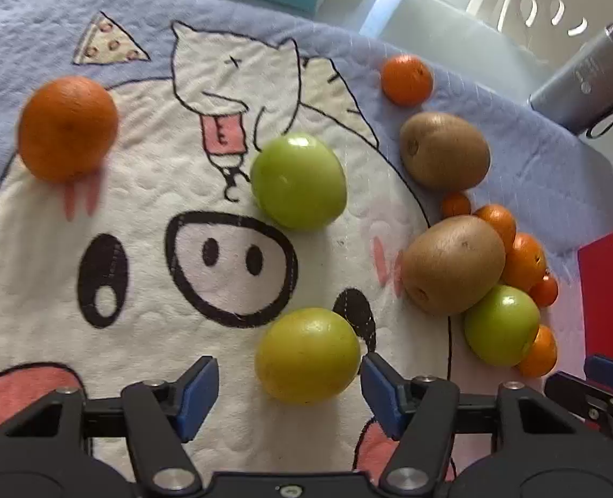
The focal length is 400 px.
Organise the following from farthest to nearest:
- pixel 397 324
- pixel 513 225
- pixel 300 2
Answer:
pixel 300 2 → pixel 513 225 → pixel 397 324

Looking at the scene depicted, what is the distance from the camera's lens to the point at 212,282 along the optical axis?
0.657 feet

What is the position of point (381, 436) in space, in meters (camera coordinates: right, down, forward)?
(0.042, 0.102, 0.201)

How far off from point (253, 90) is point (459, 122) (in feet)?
0.458

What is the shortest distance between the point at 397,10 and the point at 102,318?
43.1 cm

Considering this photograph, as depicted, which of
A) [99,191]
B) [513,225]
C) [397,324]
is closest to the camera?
[99,191]

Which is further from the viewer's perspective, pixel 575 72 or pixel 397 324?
pixel 575 72

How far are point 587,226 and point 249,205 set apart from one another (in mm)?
338

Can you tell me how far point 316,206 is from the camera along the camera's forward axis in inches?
8.02

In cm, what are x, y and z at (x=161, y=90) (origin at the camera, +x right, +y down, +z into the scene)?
(-9.2, -10.2, 22.9)

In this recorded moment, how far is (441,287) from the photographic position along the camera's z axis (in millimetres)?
208

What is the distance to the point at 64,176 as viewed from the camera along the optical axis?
0.573ft

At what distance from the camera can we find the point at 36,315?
16.3 centimetres

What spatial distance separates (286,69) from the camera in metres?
0.265

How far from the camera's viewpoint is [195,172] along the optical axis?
219 millimetres

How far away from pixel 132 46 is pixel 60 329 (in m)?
0.191

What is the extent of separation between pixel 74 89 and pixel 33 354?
13.2cm

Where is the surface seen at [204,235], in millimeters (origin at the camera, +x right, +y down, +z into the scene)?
(-54, -8, 208)

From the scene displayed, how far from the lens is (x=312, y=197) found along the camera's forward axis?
0.201 meters

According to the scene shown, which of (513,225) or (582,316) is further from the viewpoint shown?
(582,316)

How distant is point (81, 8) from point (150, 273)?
22.0cm

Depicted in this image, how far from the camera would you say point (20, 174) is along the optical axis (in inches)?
7.20

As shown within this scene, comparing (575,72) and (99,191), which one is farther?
(575,72)
